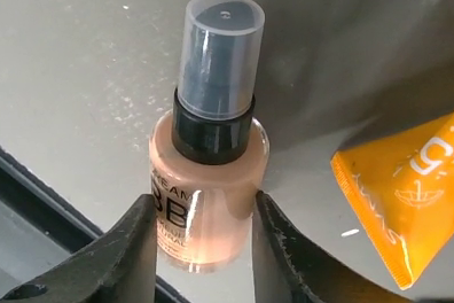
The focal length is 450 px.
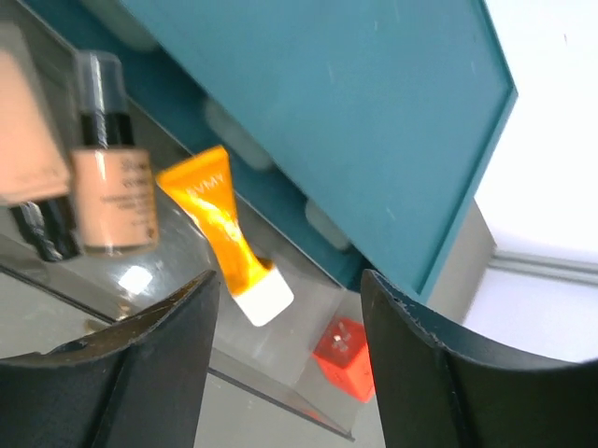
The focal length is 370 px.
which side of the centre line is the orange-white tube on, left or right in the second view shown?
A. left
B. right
A
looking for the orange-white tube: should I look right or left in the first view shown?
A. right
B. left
A
